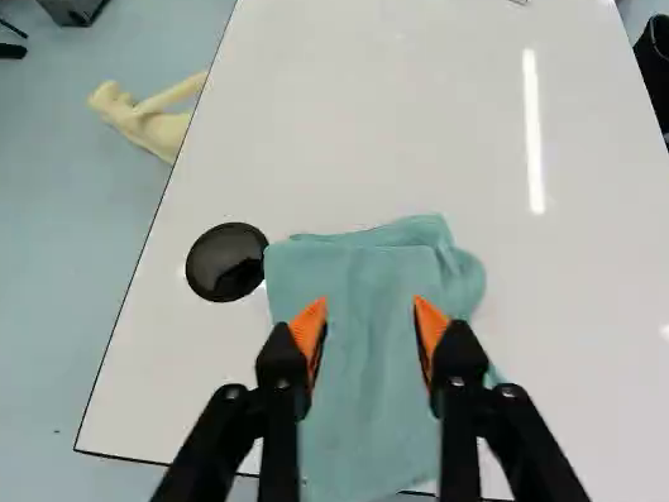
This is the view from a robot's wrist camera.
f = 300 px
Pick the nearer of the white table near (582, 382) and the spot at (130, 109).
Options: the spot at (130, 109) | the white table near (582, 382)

the white table near (582, 382)

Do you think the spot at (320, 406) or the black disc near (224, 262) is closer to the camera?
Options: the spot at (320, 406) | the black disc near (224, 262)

the spot at (320, 406)

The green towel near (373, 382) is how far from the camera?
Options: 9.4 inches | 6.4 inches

9.4 inches

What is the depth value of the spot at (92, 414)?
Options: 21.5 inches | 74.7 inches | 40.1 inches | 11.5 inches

11.5 inches

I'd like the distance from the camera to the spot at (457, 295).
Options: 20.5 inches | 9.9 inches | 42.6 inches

9.9 inches

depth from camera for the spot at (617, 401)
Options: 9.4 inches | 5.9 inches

9.4 inches

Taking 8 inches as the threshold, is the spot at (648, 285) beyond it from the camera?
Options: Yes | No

Yes

